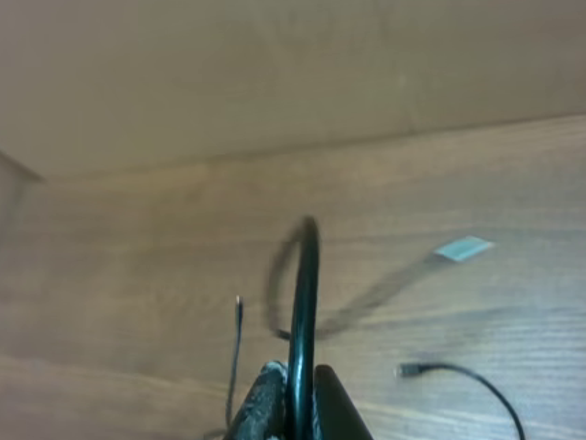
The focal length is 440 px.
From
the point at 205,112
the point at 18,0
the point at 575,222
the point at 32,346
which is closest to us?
the point at 575,222

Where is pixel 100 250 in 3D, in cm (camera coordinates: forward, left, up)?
(82.4, 35.3, -5.7)

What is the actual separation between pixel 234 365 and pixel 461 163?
41.4 centimetres

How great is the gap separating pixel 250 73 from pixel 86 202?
49.9cm

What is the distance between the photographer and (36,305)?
0.832m

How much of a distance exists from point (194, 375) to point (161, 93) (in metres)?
0.414

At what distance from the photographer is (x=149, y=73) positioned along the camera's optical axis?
63.6cm

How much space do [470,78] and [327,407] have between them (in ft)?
1.810

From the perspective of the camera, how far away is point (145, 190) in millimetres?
848

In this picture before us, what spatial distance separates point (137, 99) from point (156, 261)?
0.866 ft

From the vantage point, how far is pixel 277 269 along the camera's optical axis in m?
0.644

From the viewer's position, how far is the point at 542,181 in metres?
0.538

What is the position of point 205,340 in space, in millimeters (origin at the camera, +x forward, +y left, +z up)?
(642, 125, -174)

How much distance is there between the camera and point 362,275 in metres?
0.585

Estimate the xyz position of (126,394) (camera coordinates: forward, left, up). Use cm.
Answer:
(65.8, 24.5, -25.7)

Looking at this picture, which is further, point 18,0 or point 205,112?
point 205,112

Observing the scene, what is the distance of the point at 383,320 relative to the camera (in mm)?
546

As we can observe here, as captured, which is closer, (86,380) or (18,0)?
(18,0)

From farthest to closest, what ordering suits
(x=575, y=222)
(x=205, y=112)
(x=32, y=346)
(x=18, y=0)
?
(x=32, y=346), (x=205, y=112), (x=18, y=0), (x=575, y=222)

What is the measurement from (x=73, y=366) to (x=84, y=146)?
398 millimetres

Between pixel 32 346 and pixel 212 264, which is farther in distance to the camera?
pixel 32 346

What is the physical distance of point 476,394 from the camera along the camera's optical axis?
467 millimetres

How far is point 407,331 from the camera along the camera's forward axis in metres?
0.527
